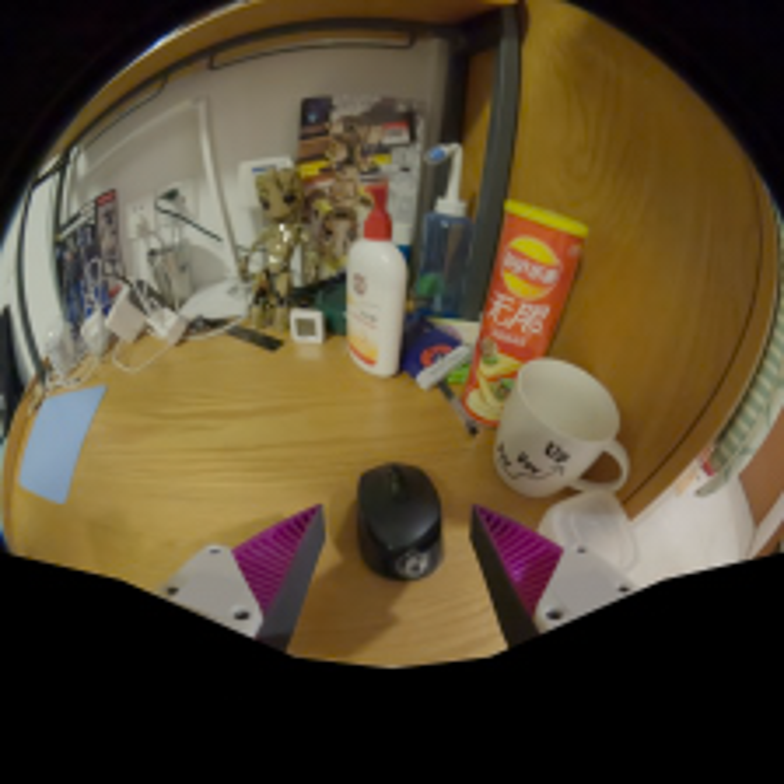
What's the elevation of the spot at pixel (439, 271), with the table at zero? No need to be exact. Its height is 9 centimetres.
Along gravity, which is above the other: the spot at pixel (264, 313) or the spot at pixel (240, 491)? The spot at pixel (264, 313) is higher.
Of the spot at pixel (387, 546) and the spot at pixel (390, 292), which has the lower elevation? The spot at pixel (387, 546) is lower.
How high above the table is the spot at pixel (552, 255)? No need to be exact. Its height is 18 centimetres.
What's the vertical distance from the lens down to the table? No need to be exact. The camera is at 23 centimetres.
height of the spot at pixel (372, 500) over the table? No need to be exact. It's 3 centimetres up.
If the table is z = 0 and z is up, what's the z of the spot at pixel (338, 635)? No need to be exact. It's 0 centimetres up.
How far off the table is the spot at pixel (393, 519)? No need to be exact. It's 3 centimetres up.
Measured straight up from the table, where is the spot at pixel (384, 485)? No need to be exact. It's 3 centimetres up.
